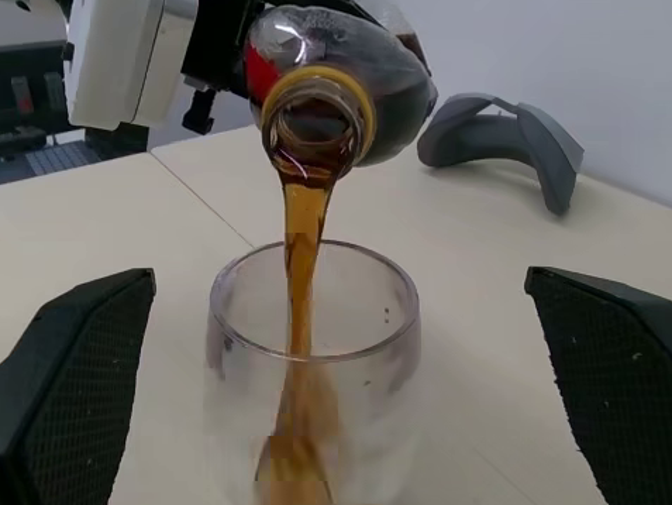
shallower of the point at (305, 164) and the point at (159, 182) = point at (305, 164)
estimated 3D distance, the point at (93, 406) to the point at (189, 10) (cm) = 12
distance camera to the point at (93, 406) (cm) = 7
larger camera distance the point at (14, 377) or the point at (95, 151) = point at (95, 151)
